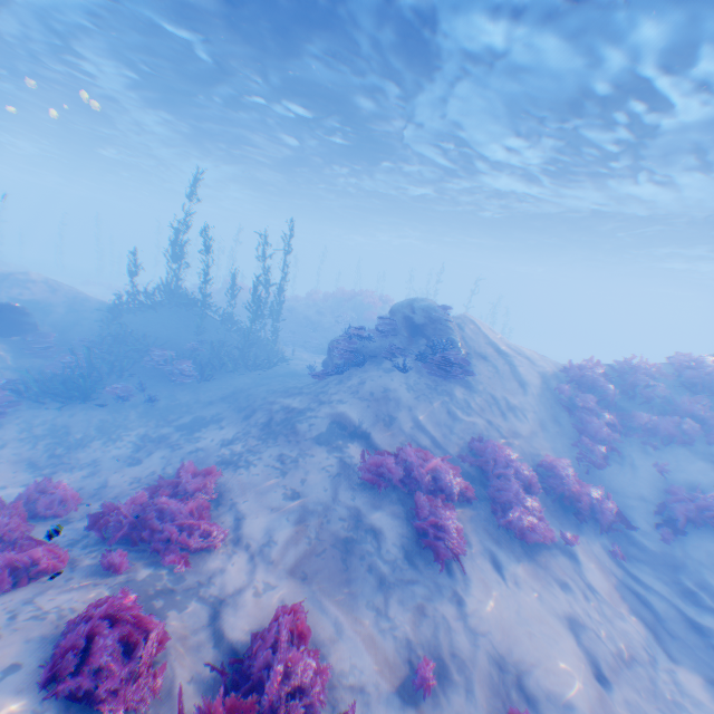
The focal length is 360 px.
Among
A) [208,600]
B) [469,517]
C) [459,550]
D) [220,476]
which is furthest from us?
[220,476]

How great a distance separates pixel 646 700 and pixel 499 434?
5808 millimetres

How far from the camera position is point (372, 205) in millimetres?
35719

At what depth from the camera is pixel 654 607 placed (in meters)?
7.83

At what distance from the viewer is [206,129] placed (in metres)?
22.8

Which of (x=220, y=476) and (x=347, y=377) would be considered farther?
(x=347, y=377)

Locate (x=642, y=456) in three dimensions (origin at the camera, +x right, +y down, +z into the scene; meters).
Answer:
(8.84, 3.10, 11.07)

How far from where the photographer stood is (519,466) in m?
9.27

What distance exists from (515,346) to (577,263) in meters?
43.0

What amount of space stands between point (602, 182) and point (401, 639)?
2383 cm

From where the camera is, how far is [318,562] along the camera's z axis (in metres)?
6.57

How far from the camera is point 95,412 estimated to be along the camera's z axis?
494 inches

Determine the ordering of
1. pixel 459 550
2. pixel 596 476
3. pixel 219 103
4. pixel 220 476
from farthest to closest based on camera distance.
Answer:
pixel 219 103, pixel 596 476, pixel 220 476, pixel 459 550

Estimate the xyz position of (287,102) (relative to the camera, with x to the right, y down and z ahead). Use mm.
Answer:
(-3329, -12173, 17047)

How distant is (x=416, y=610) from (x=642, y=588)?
6.05m

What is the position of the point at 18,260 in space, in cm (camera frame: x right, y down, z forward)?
(-4570, -1303, 4819)

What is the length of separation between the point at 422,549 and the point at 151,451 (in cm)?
843

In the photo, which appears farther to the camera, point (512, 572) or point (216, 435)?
point (216, 435)

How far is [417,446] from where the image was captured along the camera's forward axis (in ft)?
30.3

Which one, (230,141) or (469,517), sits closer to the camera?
(469,517)

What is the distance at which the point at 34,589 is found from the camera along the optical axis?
16.0 feet

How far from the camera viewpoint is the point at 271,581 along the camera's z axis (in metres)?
6.09

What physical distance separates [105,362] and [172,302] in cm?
436
